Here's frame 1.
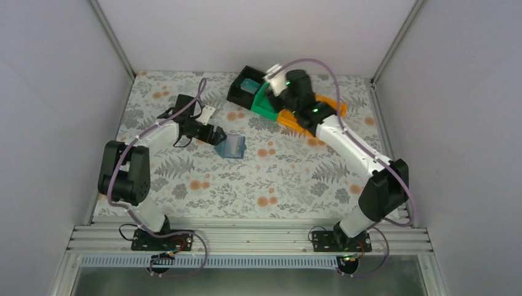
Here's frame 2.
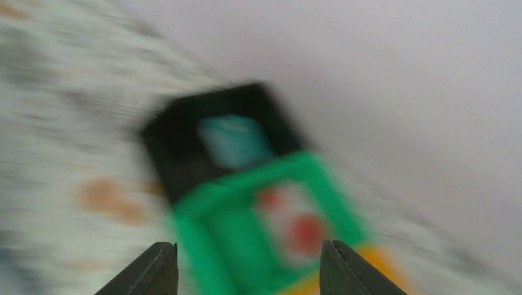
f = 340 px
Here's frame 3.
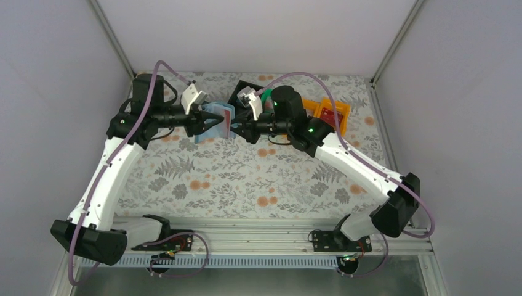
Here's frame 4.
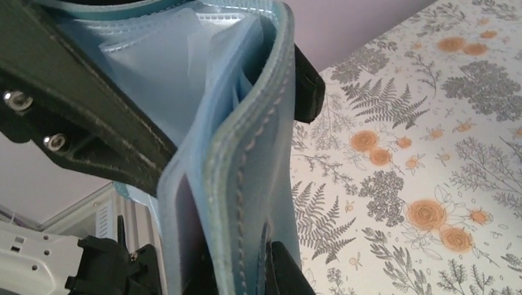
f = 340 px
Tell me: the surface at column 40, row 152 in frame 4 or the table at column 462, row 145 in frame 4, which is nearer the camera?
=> the table at column 462, row 145 in frame 4
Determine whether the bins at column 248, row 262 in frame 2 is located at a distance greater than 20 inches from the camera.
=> no
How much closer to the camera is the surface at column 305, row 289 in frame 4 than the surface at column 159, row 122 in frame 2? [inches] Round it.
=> 14 inches
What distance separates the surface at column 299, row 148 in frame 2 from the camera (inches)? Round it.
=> 16 inches
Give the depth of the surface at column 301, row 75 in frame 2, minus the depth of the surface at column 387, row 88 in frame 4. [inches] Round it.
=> -5 inches
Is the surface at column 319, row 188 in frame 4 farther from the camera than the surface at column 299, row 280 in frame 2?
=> yes
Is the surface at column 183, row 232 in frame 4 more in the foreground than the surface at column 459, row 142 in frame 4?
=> yes
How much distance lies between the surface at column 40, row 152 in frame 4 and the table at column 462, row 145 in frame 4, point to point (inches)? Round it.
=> 27 inches
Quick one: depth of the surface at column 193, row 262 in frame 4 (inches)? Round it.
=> 3 inches
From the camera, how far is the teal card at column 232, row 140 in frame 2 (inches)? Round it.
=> 18 inches
